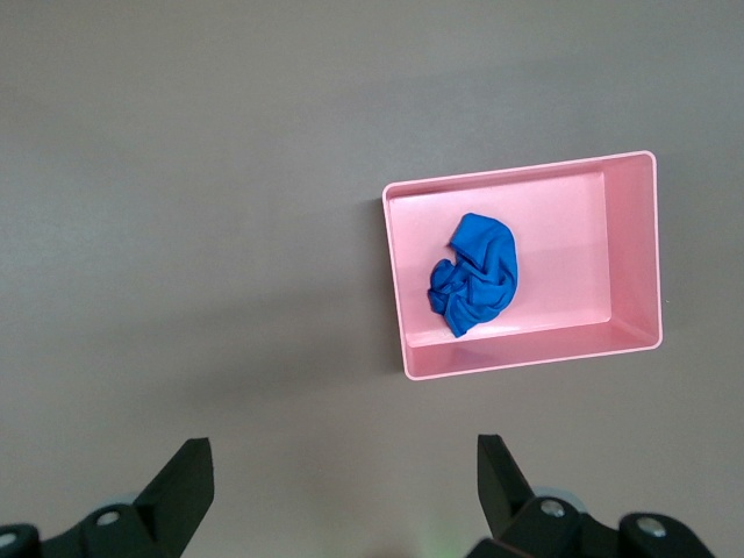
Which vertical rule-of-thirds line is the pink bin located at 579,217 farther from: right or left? left
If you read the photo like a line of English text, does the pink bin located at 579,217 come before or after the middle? after
